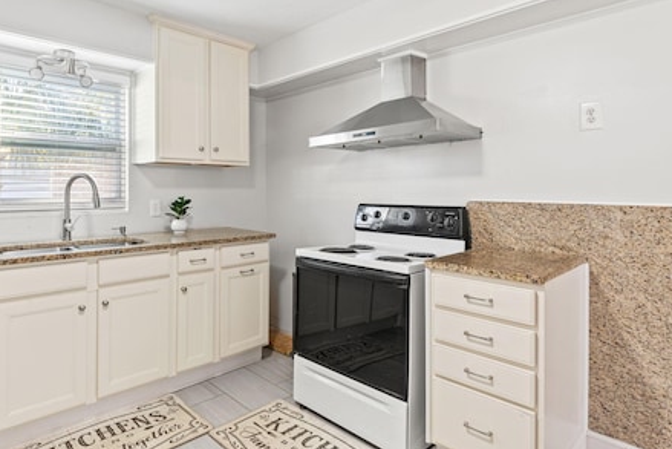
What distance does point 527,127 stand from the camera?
2.30 meters

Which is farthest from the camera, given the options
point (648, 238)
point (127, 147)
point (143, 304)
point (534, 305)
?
point (127, 147)

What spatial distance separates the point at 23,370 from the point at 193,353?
936mm

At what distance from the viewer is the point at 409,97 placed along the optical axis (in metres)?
2.54

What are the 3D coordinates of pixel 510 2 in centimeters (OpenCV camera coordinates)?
(80, -103, 203)

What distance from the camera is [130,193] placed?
2.88 meters

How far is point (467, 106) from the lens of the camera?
8.22 feet

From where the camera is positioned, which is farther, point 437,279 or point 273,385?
point 273,385

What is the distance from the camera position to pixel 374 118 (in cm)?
250

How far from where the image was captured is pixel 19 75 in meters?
2.34

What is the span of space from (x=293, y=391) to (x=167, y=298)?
949mm

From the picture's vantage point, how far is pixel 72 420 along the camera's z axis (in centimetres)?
222

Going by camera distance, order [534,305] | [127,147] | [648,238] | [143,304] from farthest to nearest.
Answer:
[127,147]
[143,304]
[648,238]
[534,305]

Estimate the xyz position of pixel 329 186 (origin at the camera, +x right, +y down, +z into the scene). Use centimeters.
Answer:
(-6, -29, 323)

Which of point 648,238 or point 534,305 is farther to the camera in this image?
point 648,238

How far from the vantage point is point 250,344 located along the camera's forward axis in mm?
3041

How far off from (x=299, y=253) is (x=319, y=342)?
20.0 inches

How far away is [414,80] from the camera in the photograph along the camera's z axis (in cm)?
258

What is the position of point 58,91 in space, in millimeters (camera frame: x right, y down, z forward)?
(-1751, -839, 2524)

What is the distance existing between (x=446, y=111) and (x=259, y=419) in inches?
79.2

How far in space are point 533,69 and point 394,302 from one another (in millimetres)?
1370

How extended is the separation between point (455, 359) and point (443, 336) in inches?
3.9

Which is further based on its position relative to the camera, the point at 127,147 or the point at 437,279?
the point at 127,147
